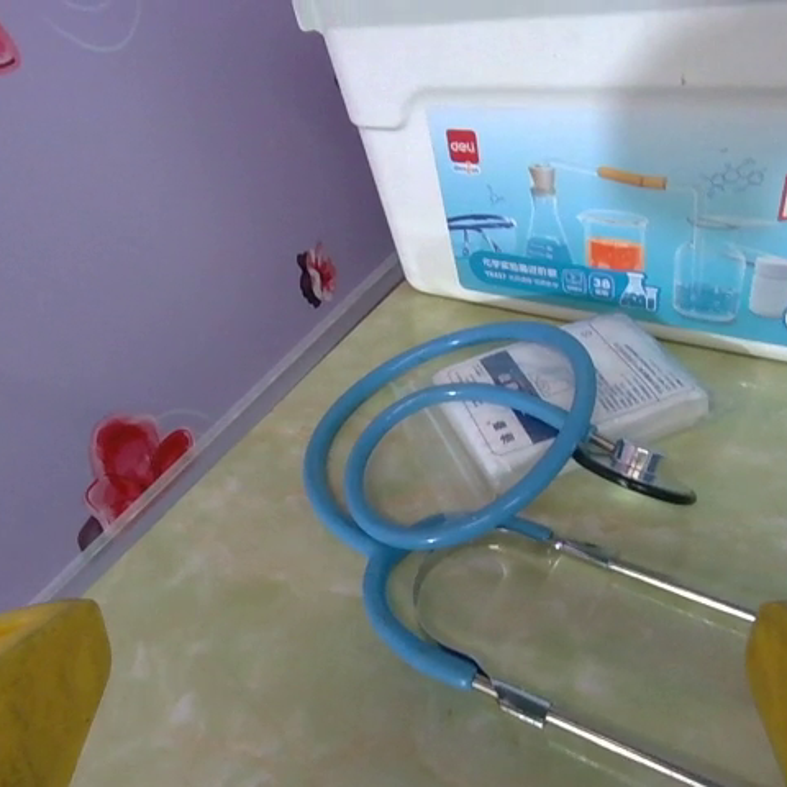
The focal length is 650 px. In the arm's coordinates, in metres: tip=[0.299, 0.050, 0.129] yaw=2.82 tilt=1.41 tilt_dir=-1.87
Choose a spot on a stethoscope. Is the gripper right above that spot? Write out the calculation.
Stethoscope: at (446, 530)
Where the gripper would land: below the picture
Gap right in the picture ≈ -0.007 m
Gap up in the picture ≈ 0.091 m
Picture right, in the arm's axes = (cos(yaw), sin(yaw)) = (cos(2.82), sin(2.82)) = (-0.949, 0.316)
Picture up, in the arm's axes = (-sin(yaw), cos(yaw)) = (-0.316, -0.949)
Move = gap right × picture right + gap up × picture up = -0.007 × (-0.949, 0.316) + 0.091 × (-0.316, -0.949) = (-0.022, -0.089) m
Goal = tip + move = (0.299, 0.050) + (-0.022, -0.089) = (0.277, -0.039) m
Distance to move = √((-0.022)² + (-0.089)²) = 0.092 m
Lined up (within 0.02 m)? 0.092 ≥ 0.02, so no
